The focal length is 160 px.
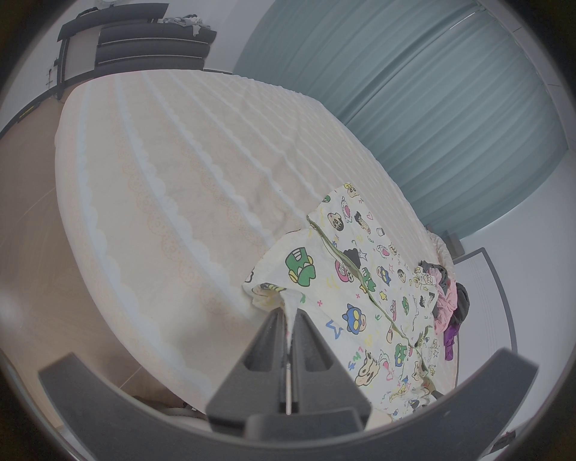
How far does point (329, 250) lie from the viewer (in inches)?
8.82

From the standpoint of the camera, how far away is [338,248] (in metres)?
0.242

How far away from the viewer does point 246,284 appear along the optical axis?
0.469 feet

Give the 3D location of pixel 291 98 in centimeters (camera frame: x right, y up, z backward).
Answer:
(2.5, 65.4, -63.0)

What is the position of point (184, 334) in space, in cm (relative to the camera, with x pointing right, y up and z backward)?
(-8.2, -8.2, -9.6)

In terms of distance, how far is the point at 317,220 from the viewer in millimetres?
251

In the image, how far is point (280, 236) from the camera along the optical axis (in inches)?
7.85

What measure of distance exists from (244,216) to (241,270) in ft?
0.217

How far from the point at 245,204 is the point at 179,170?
92 mm

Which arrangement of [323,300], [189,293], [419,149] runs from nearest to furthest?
1. [189,293]
2. [323,300]
3. [419,149]

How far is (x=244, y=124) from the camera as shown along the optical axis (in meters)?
0.284

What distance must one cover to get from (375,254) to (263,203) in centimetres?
25.3

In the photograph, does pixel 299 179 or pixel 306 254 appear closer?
pixel 306 254

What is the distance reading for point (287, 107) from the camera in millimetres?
501

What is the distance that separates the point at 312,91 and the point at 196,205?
165.3 centimetres

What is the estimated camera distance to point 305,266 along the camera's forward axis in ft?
0.609

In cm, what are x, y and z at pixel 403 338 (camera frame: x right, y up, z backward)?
(23.9, -22.2, -23.4)

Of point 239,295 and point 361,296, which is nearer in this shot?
point 239,295

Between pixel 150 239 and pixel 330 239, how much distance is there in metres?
0.232

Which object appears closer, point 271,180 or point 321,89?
point 271,180

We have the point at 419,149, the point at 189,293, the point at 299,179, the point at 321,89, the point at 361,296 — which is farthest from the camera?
the point at 321,89

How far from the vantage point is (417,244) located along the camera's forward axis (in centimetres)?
63.7

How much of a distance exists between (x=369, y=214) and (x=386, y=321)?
0.270 meters
